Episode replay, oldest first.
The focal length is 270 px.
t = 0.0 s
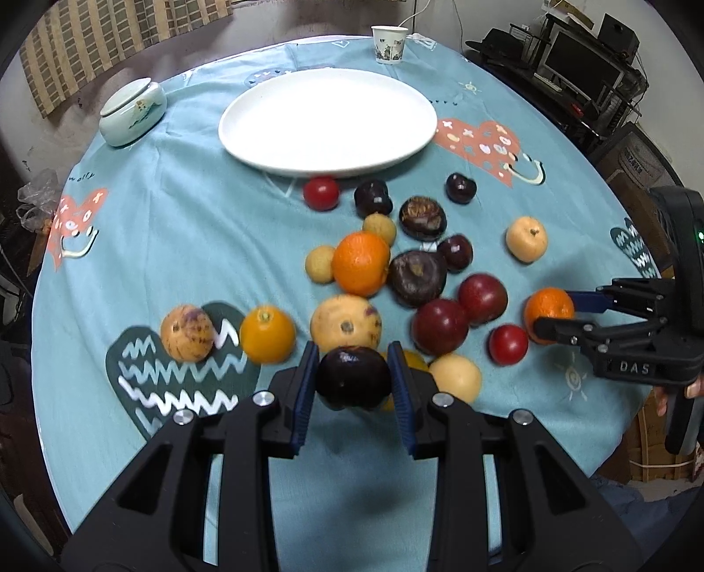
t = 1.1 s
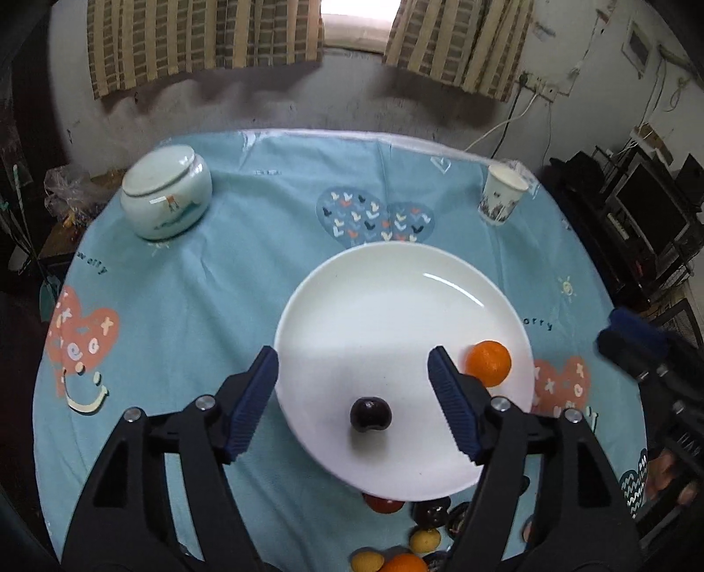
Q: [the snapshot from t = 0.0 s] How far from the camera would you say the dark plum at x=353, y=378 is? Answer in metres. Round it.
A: 0.10
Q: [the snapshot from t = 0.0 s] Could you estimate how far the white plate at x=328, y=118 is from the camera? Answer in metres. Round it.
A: 0.29
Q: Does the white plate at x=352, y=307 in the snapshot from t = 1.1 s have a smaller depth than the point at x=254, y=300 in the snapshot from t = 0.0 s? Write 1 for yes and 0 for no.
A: 0
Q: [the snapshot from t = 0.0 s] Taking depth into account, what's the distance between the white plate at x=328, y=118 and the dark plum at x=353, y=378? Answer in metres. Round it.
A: 0.31
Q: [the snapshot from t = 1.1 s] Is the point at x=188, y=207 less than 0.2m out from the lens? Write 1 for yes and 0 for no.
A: 0
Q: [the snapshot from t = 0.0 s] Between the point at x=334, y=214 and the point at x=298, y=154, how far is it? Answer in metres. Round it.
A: 0.09
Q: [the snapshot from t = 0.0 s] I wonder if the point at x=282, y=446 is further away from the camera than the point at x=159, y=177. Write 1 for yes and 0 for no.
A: 0
